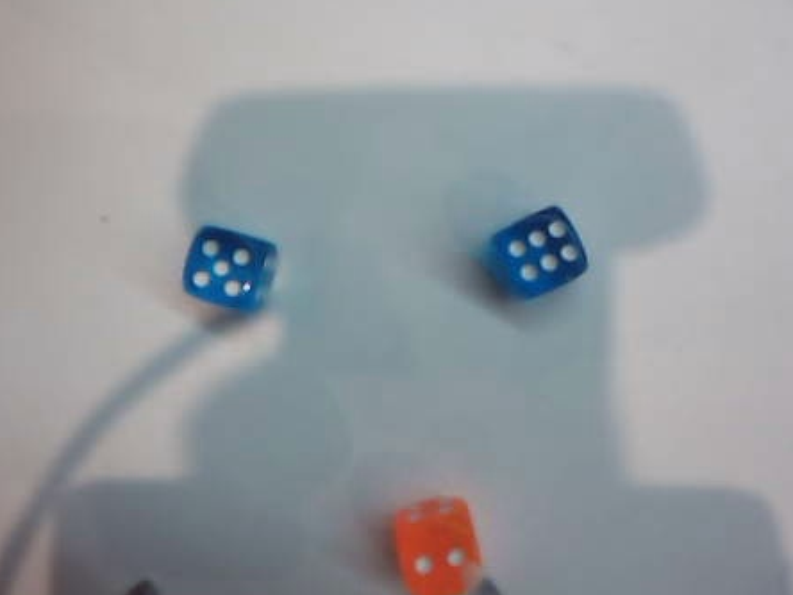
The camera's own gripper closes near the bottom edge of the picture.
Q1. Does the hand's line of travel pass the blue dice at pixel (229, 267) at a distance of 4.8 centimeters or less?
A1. Yes

